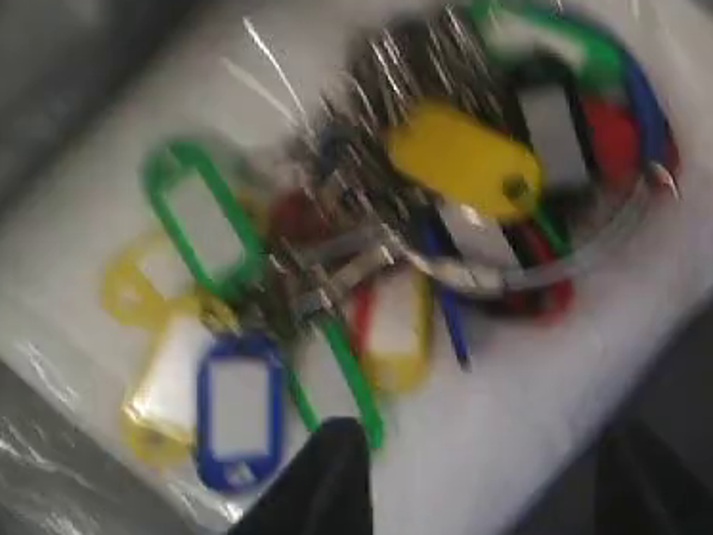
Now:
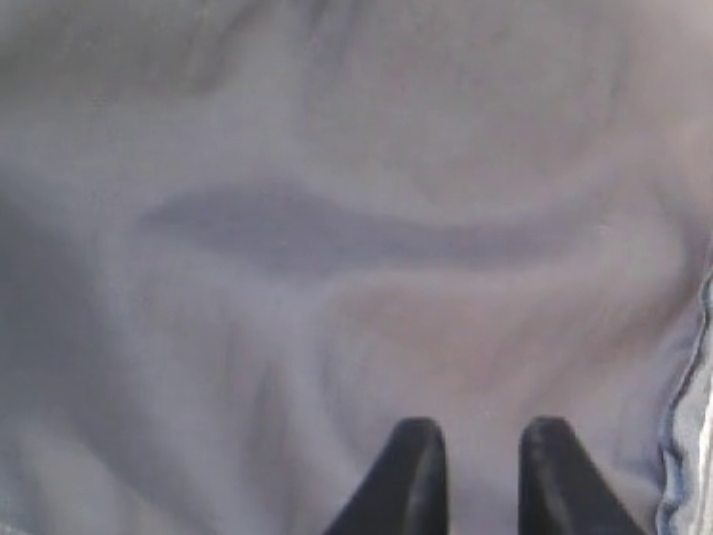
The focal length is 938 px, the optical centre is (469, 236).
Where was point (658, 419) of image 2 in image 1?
out of view
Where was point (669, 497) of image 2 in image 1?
out of view
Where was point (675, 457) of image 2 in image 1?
out of view
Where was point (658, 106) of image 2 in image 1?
out of view
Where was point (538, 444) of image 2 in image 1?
on the gripper
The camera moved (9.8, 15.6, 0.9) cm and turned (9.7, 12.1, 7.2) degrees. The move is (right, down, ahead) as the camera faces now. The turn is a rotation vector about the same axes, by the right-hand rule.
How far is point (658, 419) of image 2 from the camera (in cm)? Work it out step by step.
Same point in image 1: out of view, so can't triangulate
Depth by eye ≈ 22.3 cm
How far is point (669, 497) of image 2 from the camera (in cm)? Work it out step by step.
Same point in image 1: out of view, so can't triangulate
Depth by eye ≈ 21.5 cm
